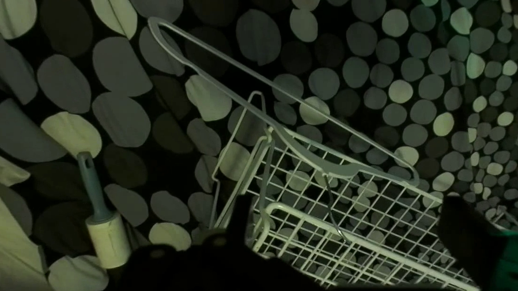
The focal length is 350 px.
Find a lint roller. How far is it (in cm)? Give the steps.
Location: (107, 239)
Edge pixels: (80, 152), (119, 268)
Size in pixels = √((119 − 80)² + (268 − 152)²) = 122 px
Actual size ≈ 23.1 cm
Distance = focal length × actual size / size in pixels = 350 × 23.1 / 122 = 66.3 cm
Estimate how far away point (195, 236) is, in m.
0.71
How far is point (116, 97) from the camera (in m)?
0.57
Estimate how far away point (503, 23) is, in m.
0.59
